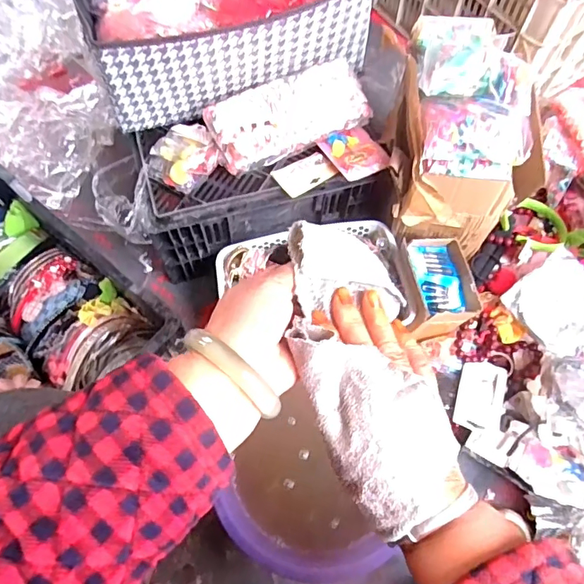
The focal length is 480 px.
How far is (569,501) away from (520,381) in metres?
0.196

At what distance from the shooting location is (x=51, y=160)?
0.929 m

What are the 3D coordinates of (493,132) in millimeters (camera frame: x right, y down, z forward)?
(265, -210, 638)

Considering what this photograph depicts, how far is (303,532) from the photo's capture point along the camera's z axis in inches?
42.52

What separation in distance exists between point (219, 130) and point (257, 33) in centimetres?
13.3

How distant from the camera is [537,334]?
31.32 inches

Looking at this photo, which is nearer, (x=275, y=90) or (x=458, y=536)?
(x=458, y=536)

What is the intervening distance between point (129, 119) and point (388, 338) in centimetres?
58.3

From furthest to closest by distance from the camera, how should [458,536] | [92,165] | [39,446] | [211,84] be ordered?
[92,165] → [211,84] → [458,536] → [39,446]

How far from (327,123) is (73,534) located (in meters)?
0.635

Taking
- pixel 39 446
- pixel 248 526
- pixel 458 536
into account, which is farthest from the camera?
pixel 248 526

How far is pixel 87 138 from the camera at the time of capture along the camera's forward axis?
3.071ft

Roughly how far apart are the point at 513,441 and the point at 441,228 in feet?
1.125

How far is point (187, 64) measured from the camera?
0.646 meters

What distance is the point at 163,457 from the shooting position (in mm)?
253

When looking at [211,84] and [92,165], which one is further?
[92,165]

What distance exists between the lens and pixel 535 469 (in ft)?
2.277

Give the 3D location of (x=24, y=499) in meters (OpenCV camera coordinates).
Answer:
(-0.131, 0.102, 0.237)

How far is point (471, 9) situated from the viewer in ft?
3.130

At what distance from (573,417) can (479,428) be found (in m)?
0.127

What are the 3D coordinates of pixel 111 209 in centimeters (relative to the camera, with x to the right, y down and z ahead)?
(-31.3, -14.4, 83.9)

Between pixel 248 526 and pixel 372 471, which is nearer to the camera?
pixel 372 471

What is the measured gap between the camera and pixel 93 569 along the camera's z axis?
0.784ft
